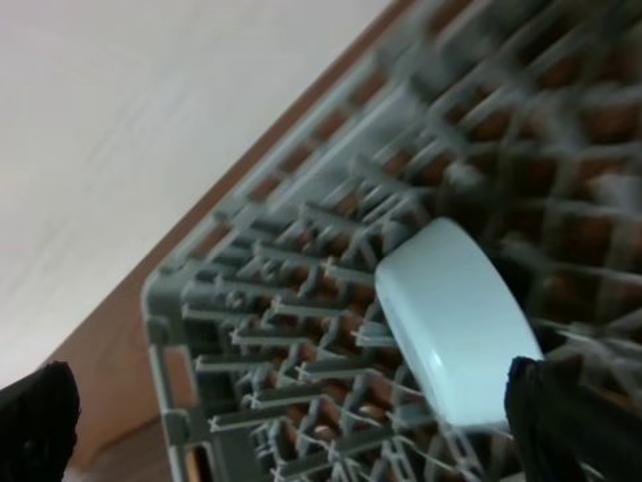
farther from camera (the surface at x=62, y=168 vs the surface at x=28, y=307): the surface at x=28, y=307
the surface at x=237, y=135-the surface at x=601, y=370 closer to camera: the surface at x=601, y=370
the surface at x=447, y=47 distance from lens: 305 millimeters
shallower of the surface at x=166, y=418 and the surface at x=593, y=115: the surface at x=593, y=115
